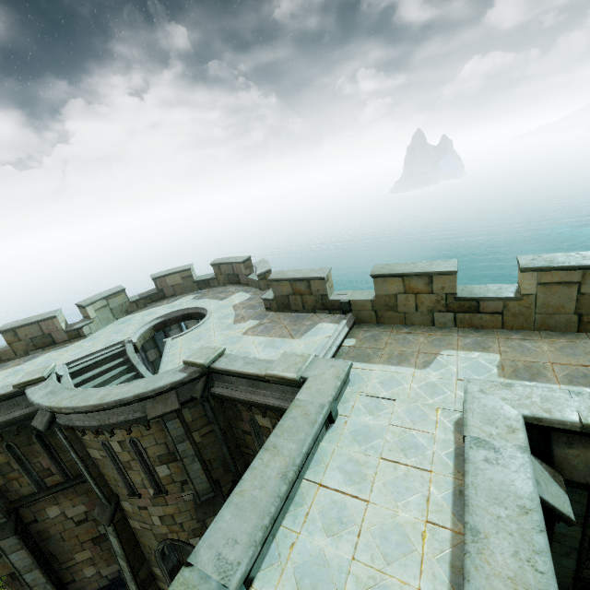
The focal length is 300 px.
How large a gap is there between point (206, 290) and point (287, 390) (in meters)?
10.6

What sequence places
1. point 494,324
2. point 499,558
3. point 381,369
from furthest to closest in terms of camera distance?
point 494,324, point 381,369, point 499,558

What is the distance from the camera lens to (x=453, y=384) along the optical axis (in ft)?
21.9

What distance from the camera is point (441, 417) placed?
19.5ft

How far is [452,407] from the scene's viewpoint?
6102 millimetres

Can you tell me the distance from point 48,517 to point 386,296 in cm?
1583

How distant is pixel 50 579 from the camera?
39.0 ft

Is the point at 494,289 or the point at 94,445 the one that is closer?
the point at 494,289

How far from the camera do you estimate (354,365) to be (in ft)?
26.5

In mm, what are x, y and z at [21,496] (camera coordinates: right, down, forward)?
(-10627, 7831, 11469)

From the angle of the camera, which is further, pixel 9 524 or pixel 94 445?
pixel 9 524

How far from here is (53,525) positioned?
12.0 metres

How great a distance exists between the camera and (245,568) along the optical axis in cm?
380

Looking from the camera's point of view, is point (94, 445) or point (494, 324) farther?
point (94, 445)

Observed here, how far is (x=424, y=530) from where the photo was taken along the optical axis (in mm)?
4215

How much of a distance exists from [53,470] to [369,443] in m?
13.0

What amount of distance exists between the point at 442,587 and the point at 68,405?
962cm

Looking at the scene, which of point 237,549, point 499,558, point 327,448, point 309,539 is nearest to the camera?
point 499,558

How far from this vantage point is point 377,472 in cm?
516

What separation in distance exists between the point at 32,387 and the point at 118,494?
15.8ft

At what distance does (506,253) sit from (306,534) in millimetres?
82061

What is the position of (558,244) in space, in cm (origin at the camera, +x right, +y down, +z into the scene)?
(5944, -1135, 6662)

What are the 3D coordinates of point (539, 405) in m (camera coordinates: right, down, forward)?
(4.16, 1.87, 5.01)
